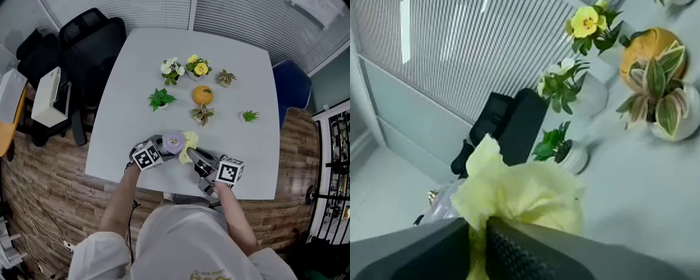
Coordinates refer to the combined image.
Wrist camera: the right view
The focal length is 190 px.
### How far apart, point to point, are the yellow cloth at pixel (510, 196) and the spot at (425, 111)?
69.9 inches

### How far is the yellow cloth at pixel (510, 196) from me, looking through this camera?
4.6 inches

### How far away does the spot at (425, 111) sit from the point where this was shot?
63.5 inches

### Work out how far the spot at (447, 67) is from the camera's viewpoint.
44.4 inches

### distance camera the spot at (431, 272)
2.7 inches

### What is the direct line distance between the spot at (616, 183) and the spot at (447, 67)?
47.1 inches

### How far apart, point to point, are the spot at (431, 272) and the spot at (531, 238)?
1.8 inches

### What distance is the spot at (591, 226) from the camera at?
9.9 inches

